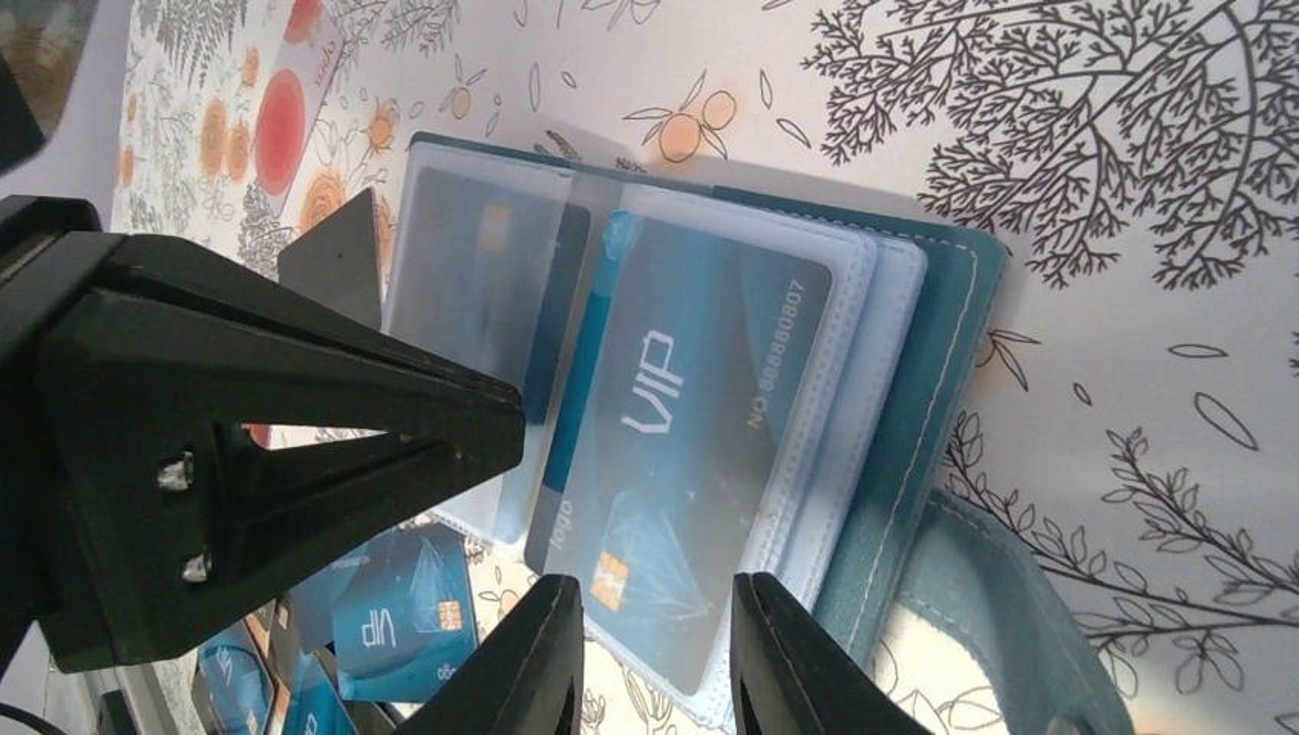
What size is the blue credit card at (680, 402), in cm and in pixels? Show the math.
Actual span ≈ 8.5 cm
Edge pixels: (619, 640), (724, 237)
Span in the image = √((724 - 619)² + (640 - 237)²) = 416 px
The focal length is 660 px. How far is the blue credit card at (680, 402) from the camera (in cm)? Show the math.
Depth = focal length · actual span / span in the image = 660 · 8.5 / 416 = 13.5 cm
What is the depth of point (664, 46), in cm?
14.8
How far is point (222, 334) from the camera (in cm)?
10.9
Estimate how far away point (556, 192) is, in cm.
14.9
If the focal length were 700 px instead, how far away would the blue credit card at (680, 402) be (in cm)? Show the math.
Depth = focal length · actual span / span in the image = 700 · 8.5 / 416 = 14.3 cm
